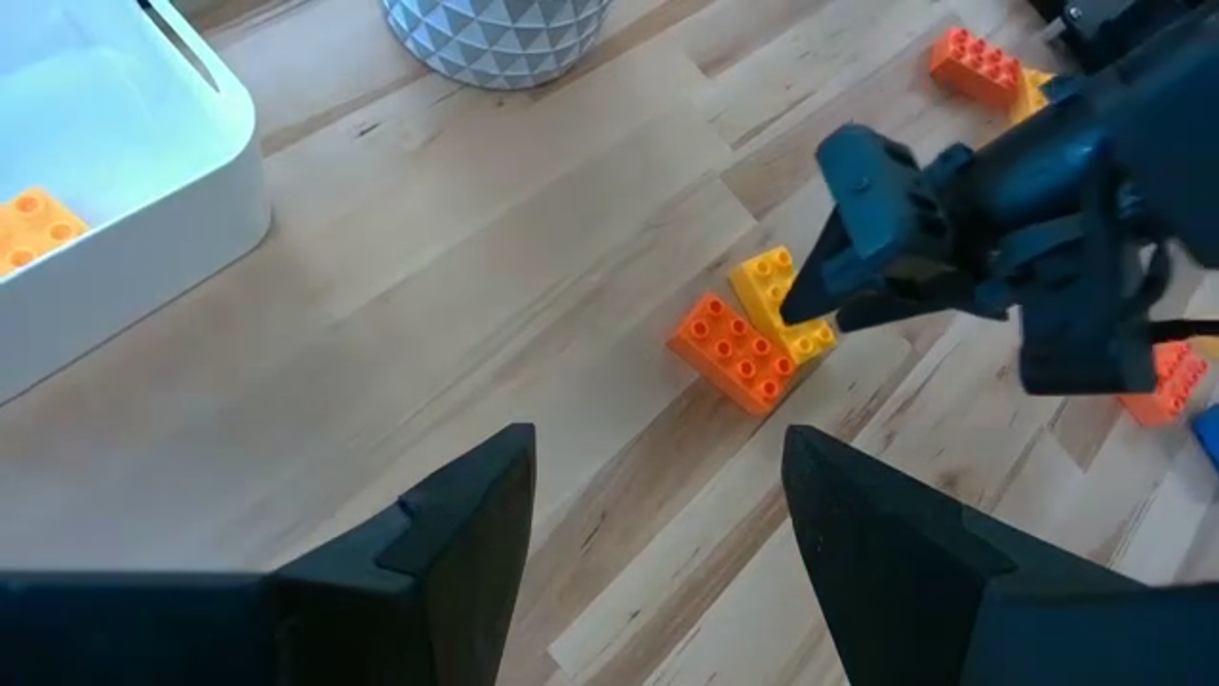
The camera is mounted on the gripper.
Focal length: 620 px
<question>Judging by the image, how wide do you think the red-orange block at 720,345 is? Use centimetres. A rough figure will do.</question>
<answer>~4 cm</answer>
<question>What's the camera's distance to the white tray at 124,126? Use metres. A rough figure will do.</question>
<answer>~0.28 m</answer>
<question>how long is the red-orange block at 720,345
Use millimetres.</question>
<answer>~64 mm</answer>
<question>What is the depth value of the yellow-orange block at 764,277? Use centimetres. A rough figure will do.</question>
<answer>~34 cm</answer>
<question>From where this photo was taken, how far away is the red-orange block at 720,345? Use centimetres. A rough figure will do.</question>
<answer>~32 cm</answer>
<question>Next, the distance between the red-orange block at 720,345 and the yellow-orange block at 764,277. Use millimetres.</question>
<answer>~50 mm</answer>
